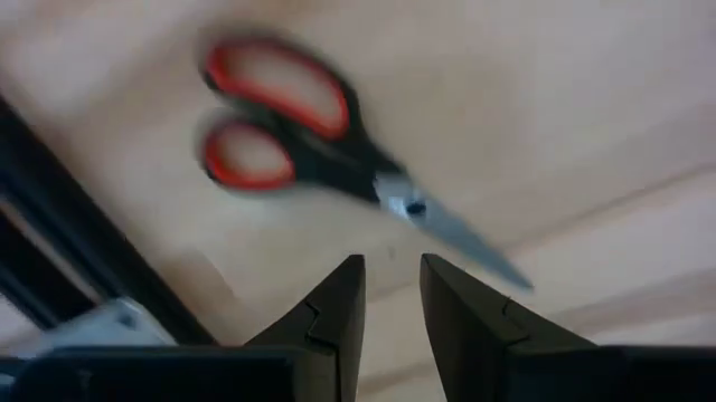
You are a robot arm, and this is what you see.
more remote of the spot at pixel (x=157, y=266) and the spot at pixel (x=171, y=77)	the spot at pixel (x=157, y=266)
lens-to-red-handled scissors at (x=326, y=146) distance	17.7 cm
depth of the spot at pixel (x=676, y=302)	20.1 cm
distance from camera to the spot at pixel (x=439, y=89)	16.9 cm
